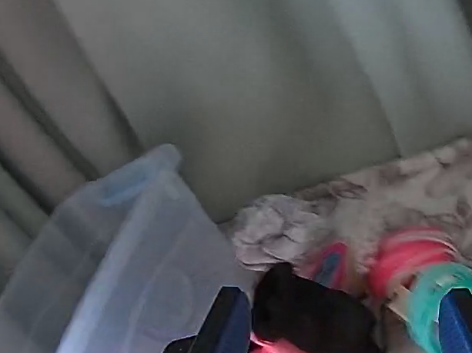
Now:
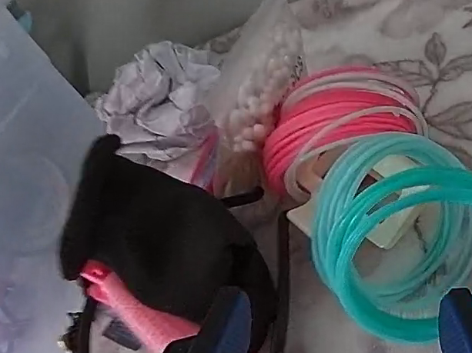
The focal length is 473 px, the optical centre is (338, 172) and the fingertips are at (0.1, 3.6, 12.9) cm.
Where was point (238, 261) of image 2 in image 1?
[370, 327]
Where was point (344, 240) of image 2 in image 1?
[426, 320]
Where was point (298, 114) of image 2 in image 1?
[393, 253]
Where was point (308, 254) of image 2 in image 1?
[401, 328]
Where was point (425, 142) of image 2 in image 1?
[461, 266]
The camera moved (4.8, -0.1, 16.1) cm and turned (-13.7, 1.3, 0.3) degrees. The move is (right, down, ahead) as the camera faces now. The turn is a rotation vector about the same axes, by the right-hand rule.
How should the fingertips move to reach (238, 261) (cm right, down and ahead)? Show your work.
Match in image 1: (370, 327)
Lens distortion: small
Without the rotation = (370, 327) rotated by (13.7, -1.3, -0.3) degrees = (358, 209)
Disparity in x = 358 - 238 = 120 px
Pixels from centre = 358 - 338 = 20 px
Depth = (focal length * move right - pixels from centre * move ahead) / disparity = (473 * 4.8 - 20 * 16.1) / 120 = (2270.4 - 322) / 120 = 1948.4 / 120 = 16.2 cm
Right of the camera = (x - centre x) * depth / focal length = (238 - 338) * 16.2 / 473 = -3.4 cm
Down from the camera = (y - centre y) * depth / focal length = (261 - 172) * 16.2 / 473 = 3.0 cm
From the fingertips = (right, down, depth) - fingertips = (-3.4, 3.0, 16.2) - (0.1, 3.6, 12.9) = (-3.5, -0.6, 3.3) cm
Would closing now pinch that exact spot? no
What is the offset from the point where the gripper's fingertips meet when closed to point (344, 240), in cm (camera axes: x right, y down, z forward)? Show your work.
Match in image 1: (426, 320)
Lens distortion: too large to triangulate
Depth by eye ≈ 13.7 cm
Right of the camera = (x - centre x) * depth / focal length = (344 - 338) * 13.7 / 473 = 0.2 cm
Down from the camera = (y - centre y) * depth / focal length = (240 - 172) * 13.7 / 473 = 2.0 cm
From the fingertips = (right, down, depth) - fingertips = (0.2, 2.0, 13.7) - (0.1, 3.6, 12.9) = (0.1, -1.6, 0.8) cm
Would closing now pinch that exact spot? maybe
